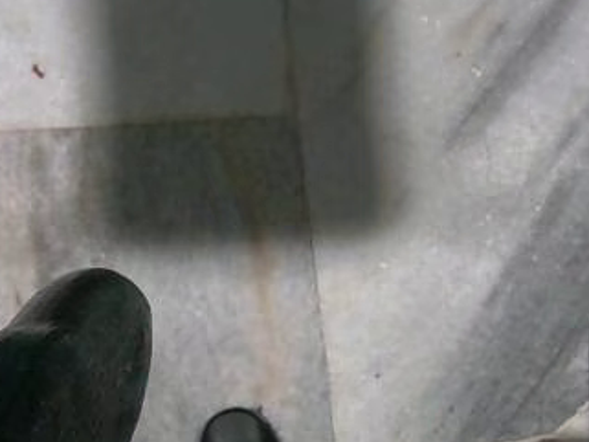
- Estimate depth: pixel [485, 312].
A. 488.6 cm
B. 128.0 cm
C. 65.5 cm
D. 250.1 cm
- C
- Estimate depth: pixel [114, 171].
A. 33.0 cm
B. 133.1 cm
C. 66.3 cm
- C
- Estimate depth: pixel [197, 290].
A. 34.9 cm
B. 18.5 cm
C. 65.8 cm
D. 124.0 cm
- C
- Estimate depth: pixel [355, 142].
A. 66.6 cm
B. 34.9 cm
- A
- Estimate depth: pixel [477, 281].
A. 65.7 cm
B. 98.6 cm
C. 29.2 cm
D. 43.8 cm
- A
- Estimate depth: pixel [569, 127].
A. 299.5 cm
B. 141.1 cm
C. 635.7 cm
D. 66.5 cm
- D
